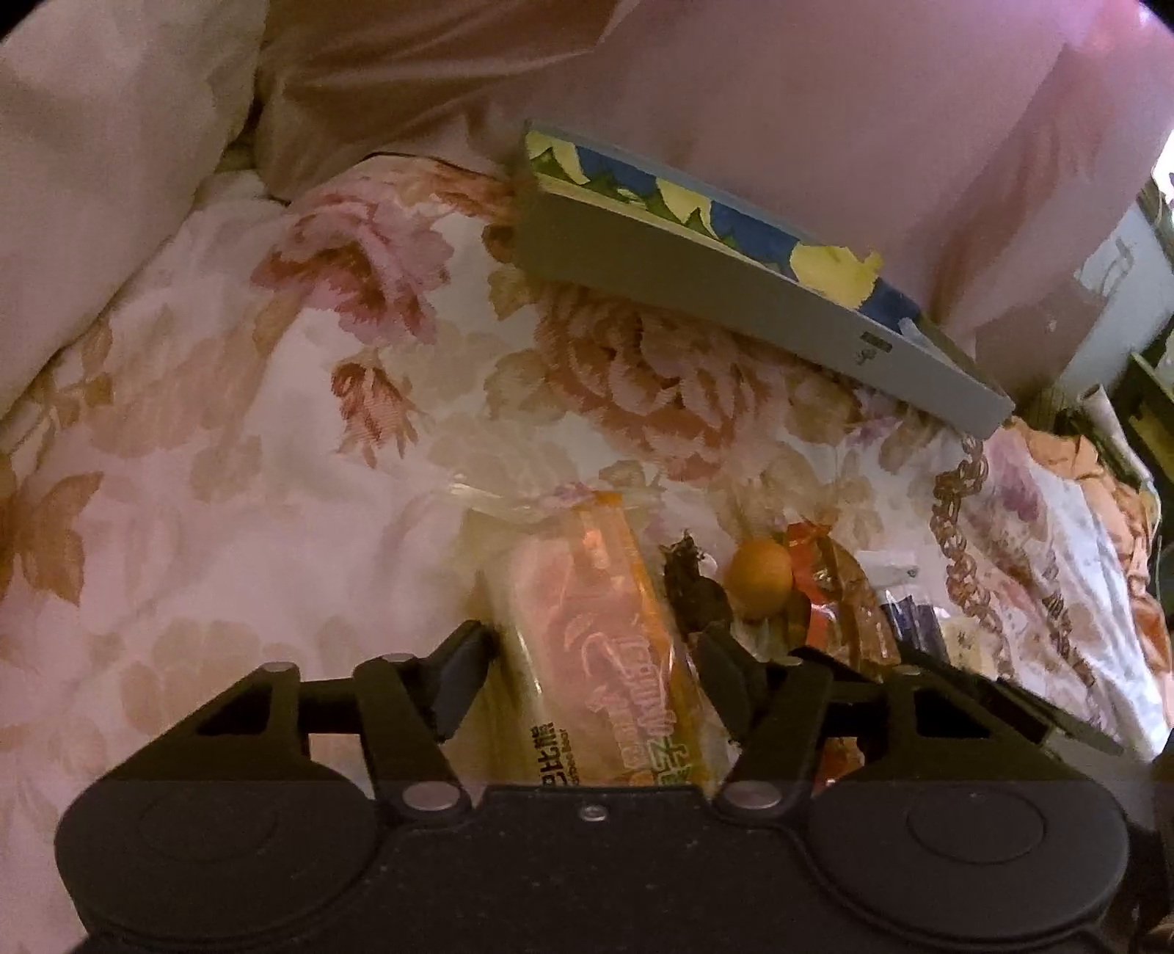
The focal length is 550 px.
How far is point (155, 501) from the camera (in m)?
0.157
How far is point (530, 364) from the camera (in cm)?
26.2
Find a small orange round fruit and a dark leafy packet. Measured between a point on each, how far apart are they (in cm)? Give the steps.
Small orange round fruit: pixel (761, 577), depth ≈ 22.6 cm
Dark leafy packet: pixel (694, 588), depth ≈ 20.5 cm
Difference across the image ≈ 3.3 cm
Depth difference = 22.6 − 20.5 = 2.1 cm
Distance = √(difference across the image² + depth difference²) = √(3.3² + 2.1²) = 3.9 cm
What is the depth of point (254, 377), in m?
0.199
